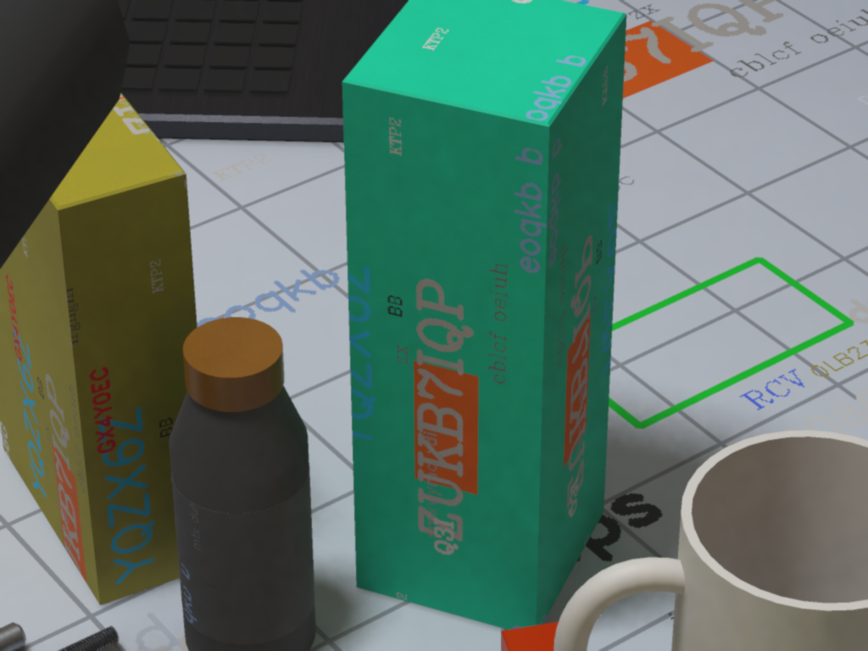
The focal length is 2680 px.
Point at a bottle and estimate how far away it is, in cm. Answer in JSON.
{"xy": [242, 495], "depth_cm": 81.2}
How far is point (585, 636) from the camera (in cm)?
78.4
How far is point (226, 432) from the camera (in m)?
0.80
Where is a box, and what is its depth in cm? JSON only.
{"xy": [481, 298], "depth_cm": 79.8}
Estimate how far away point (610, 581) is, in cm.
77.4
